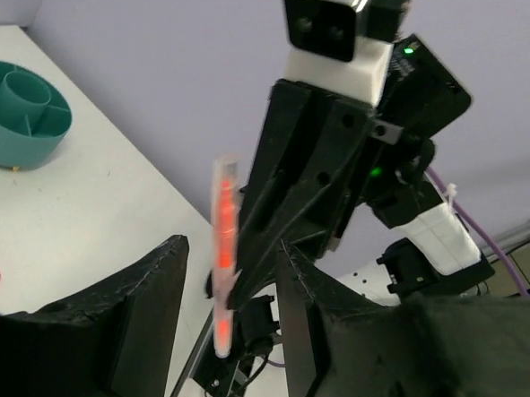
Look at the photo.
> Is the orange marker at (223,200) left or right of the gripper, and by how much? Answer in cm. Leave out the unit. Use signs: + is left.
0.2
